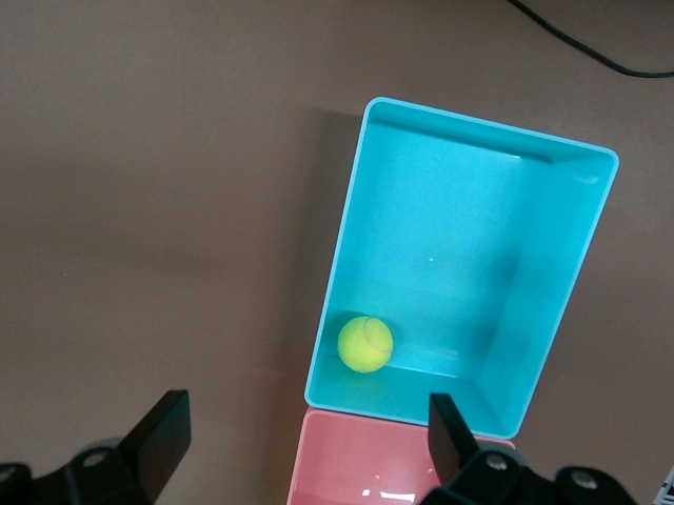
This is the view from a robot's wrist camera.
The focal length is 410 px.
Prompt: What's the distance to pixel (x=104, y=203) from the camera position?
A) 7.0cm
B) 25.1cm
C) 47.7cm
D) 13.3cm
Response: C

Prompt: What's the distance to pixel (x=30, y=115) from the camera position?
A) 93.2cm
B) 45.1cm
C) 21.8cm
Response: B

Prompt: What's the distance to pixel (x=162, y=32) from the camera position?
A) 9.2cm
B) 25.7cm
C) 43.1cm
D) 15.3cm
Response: C

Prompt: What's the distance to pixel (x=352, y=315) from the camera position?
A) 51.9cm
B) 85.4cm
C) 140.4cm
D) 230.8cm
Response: A

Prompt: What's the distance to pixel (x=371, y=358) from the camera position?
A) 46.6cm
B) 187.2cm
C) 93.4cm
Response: A

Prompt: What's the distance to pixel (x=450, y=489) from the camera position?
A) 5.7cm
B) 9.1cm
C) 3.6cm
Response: B

